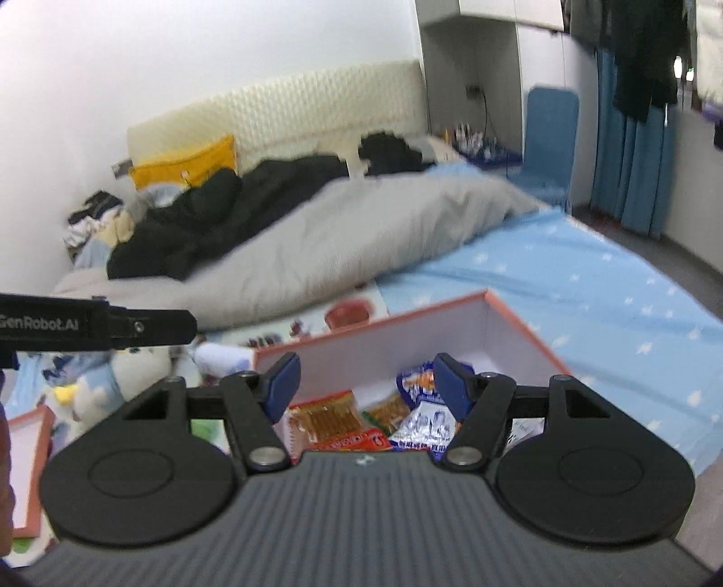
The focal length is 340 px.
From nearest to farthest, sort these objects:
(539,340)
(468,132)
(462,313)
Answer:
(539,340), (462,313), (468,132)

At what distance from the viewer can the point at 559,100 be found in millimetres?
1300

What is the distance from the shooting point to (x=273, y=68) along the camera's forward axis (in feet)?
5.274

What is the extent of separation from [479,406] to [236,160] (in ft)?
6.229

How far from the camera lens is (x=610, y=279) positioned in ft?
1.964

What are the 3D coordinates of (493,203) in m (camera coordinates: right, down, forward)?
(0.322, -0.195, 0.800)

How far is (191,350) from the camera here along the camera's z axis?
1.978 feet

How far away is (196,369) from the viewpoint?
558mm

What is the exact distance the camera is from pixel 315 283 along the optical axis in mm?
650

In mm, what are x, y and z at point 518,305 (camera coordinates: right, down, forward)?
(283, 48, 584)

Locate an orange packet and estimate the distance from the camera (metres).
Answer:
(323, 418), 0.413 metres

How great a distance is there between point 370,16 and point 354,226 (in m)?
1.671

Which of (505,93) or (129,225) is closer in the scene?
(129,225)

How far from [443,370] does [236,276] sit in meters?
0.641

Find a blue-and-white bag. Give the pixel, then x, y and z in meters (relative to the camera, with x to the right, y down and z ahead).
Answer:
(423, 418), at (0.067, 0.163, 0.370)

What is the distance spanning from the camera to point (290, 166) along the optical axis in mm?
1011

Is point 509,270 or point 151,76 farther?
point 151,76

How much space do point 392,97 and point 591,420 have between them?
80.83 inches

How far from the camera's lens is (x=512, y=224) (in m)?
0.841
